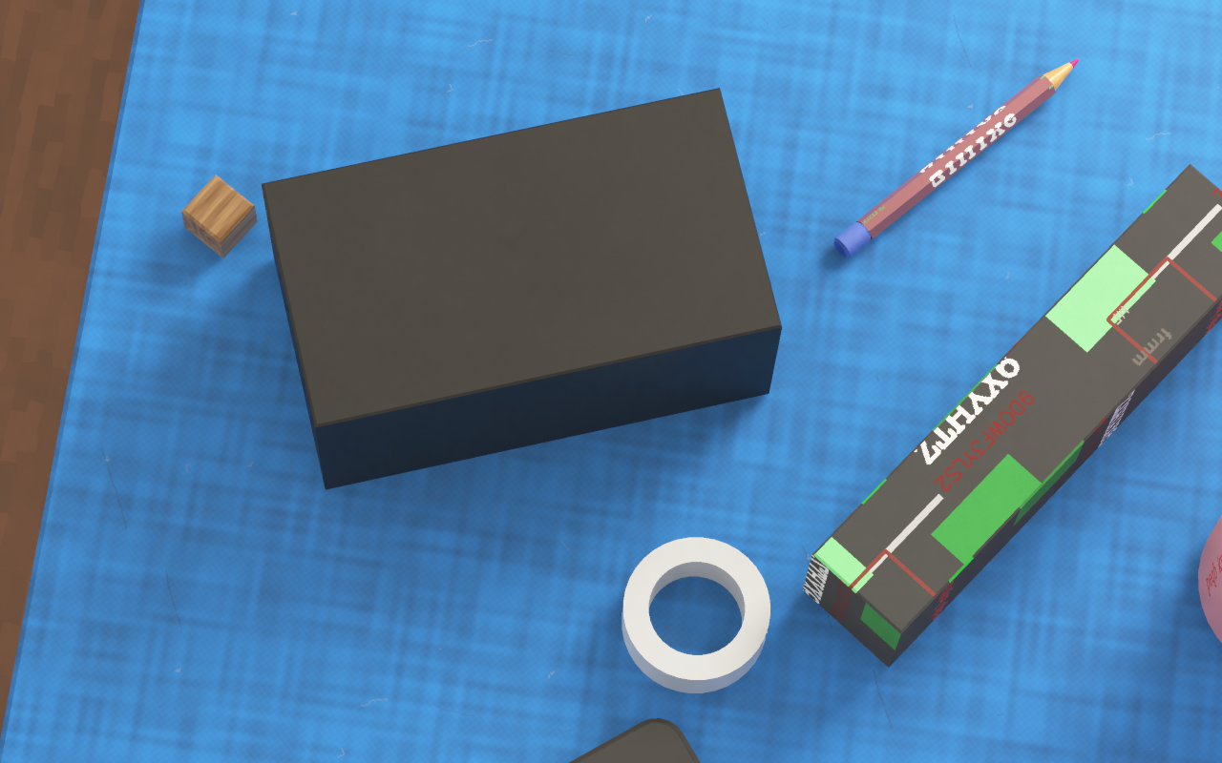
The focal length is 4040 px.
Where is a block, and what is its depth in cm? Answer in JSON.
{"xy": [219, 216], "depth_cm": 137.4}
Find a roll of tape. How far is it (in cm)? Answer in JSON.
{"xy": [715, 568], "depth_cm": 134.3}
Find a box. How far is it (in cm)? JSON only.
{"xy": [1026, 424], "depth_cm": 132.7}
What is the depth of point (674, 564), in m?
1.34
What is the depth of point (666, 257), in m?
1.31
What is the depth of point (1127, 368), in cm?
133.4
